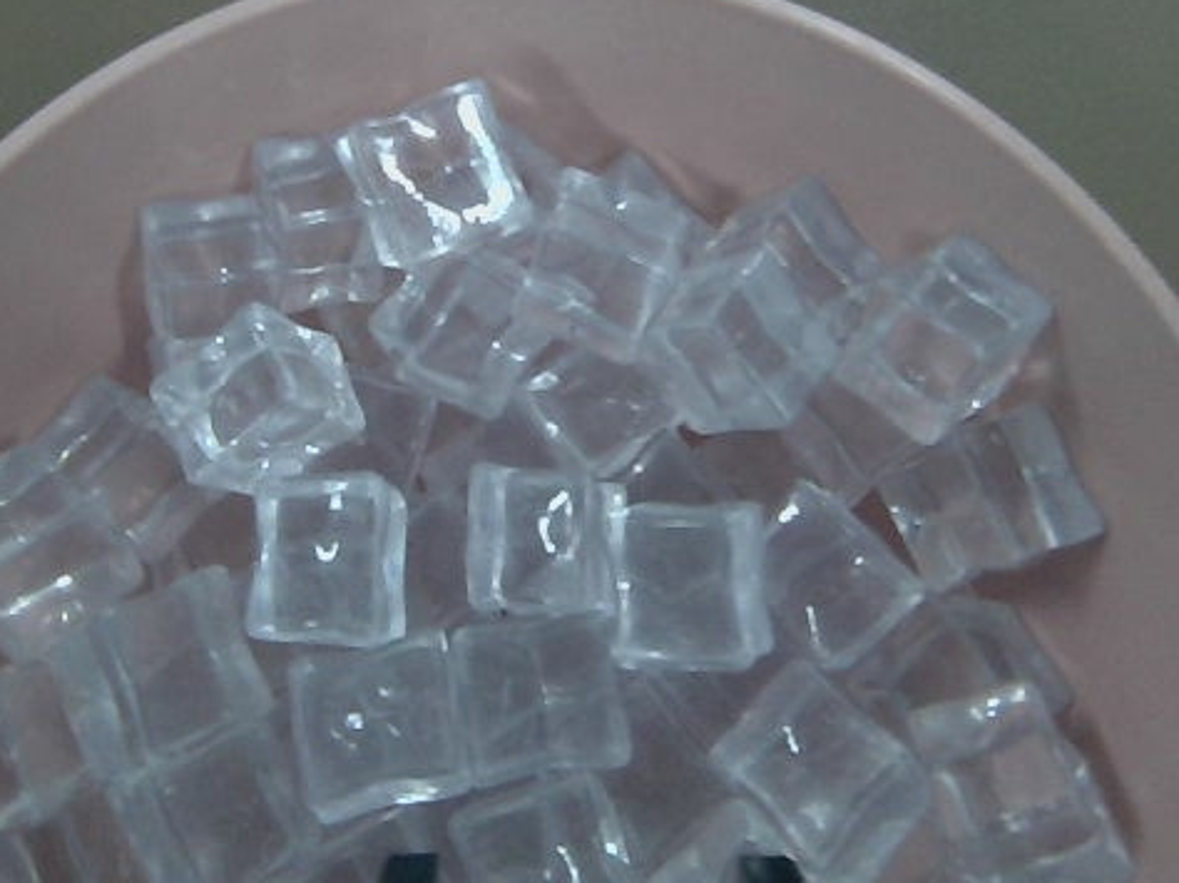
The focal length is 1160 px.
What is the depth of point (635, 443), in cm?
19.5
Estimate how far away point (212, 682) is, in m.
0.173
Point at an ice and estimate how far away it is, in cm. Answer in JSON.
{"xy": [536, 538], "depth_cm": 18.1}
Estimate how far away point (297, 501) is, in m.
0.182
